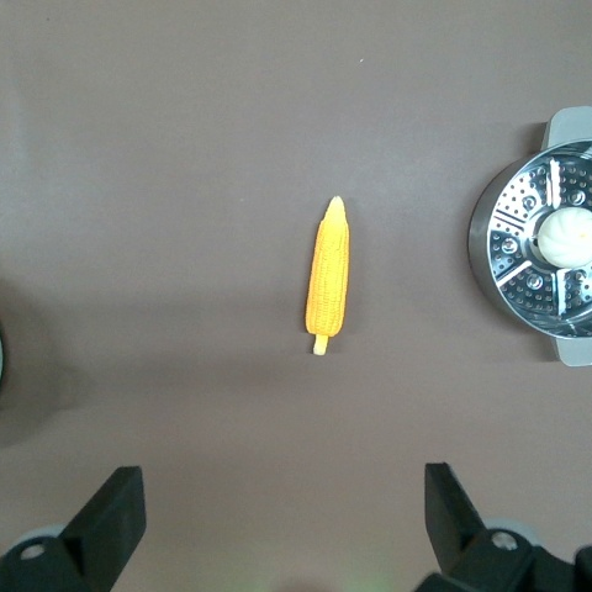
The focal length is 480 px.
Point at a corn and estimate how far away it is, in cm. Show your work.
Location: (327, 299)
Edges: (319, 355), (339, 198)
Size in pixels = sqrt((339 - 319)^2 + (355 - 198)^2) = 158 px
True size: about 20.9 cm
Depth = focal length * true size / size in pixels = 480 * 20.9 / 158 = 63.5 cm
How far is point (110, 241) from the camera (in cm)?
64.9
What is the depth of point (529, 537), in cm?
69.4
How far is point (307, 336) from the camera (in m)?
0.66
